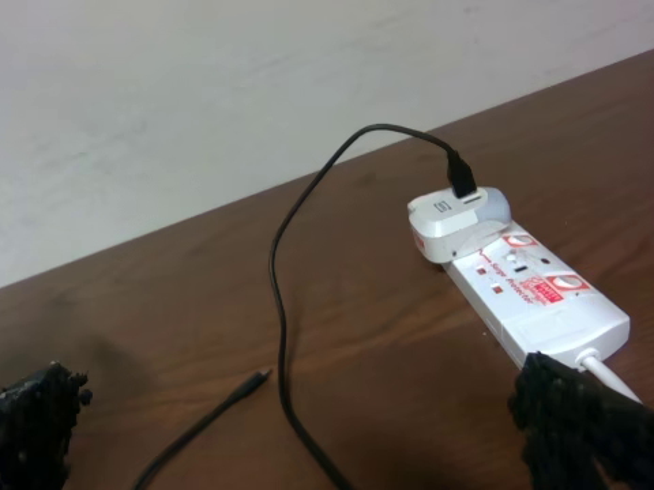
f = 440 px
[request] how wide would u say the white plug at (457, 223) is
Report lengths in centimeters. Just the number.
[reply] 7.0
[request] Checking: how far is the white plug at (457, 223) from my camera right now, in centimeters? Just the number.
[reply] 33.1
